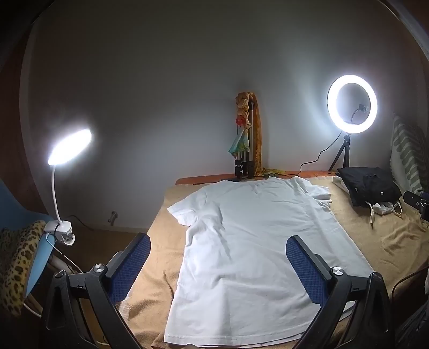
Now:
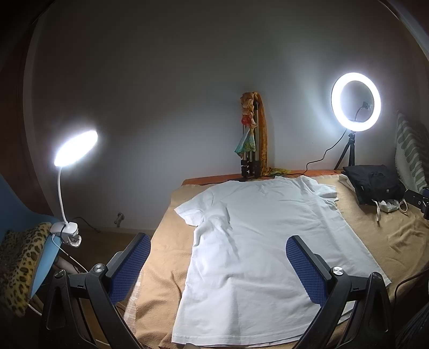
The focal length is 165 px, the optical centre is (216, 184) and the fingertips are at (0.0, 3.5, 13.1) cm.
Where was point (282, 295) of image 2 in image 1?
[274, 296]
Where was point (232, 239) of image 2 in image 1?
[224, 240]
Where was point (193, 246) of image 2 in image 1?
[186, 246]
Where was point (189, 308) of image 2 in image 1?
[181, 308]
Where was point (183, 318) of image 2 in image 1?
[175, 318]
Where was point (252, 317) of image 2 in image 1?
[244, 317]
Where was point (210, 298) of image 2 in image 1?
[202, 298]
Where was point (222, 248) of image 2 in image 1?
[214, 248]
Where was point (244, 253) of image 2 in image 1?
[236, 253]
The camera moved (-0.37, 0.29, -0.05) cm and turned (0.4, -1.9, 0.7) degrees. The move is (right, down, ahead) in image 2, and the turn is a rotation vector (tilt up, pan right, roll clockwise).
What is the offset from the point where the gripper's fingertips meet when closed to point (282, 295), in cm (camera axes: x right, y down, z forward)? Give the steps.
Same point in image 1: (274, 296)
Lens distortion: too large to triangulate
Depth: about 21.9 cm
Right of the camera: about 11.4 cm
Down from the camera: about 19.0 cm
From the fingertips = (right, down, depth) - fingertips = (11.4, 19.0, 21.9) - (0.0, 3.5, 13.1) = (11.4, 15.5, 8.8) cm
Would closing now pinch that exact spot? no
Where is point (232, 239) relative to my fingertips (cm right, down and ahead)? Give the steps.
Same point in image 1: (224, 240)
Lens distortion: small
With the camera's turn undone = (224, 240) rotated by (-0.4, 1.9, -0.7) degrees = (230, 241)
Disparity in x = 230 - 232 = -2 px, too small to triangulate
Depth: about 35.9 cm
Right of the camera: about 3.7 cm
Down from the camera: about 12.6 cm
From the fingertips = (right, down, depth) - fingertips = (3.7, 12.6, 35.9) - (0.0, 3.5, 13.1) = (3.7, 9.1, 22.8) cm
Would closing now pinch that exact spot? no
